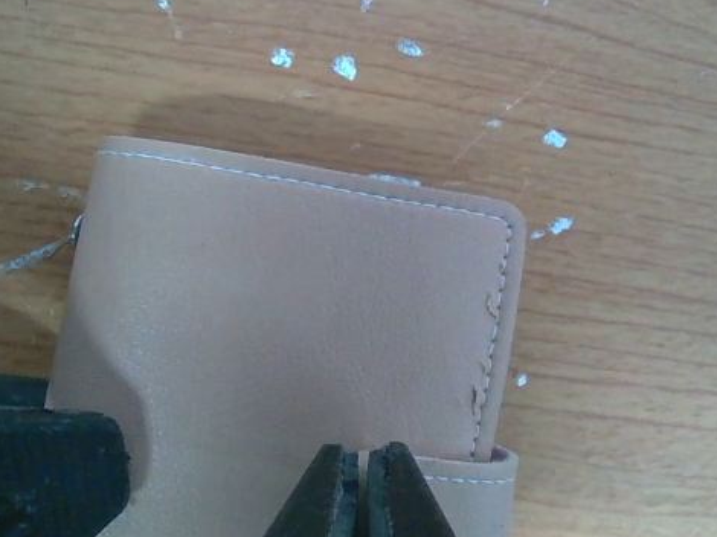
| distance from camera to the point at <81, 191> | 112mm |
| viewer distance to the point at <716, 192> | 126mm |
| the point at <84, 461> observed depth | 86mm |
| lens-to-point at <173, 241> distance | 95mm |
